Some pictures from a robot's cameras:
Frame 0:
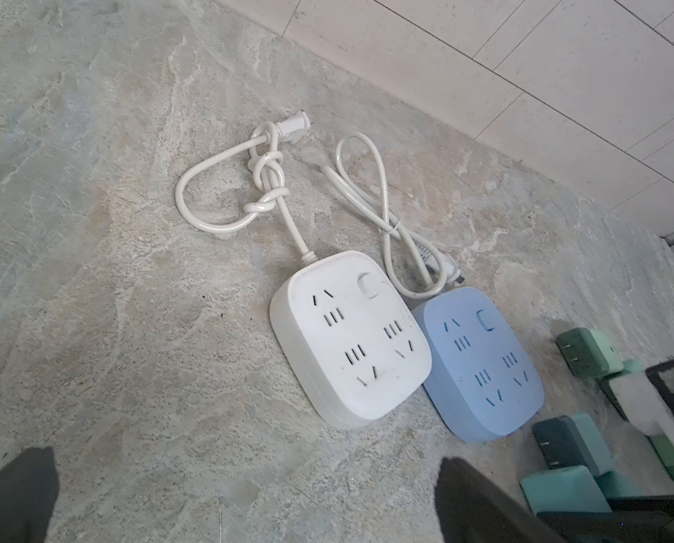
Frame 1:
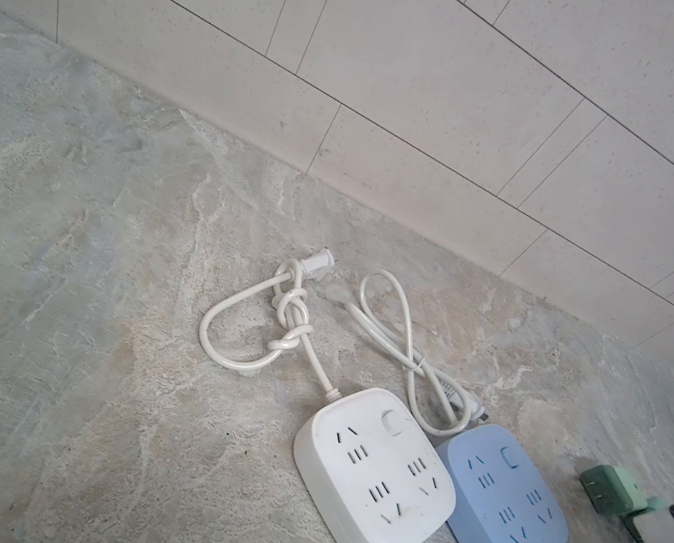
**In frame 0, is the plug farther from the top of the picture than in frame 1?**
No.

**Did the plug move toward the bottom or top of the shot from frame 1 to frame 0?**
Top.

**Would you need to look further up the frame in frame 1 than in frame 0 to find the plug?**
No.

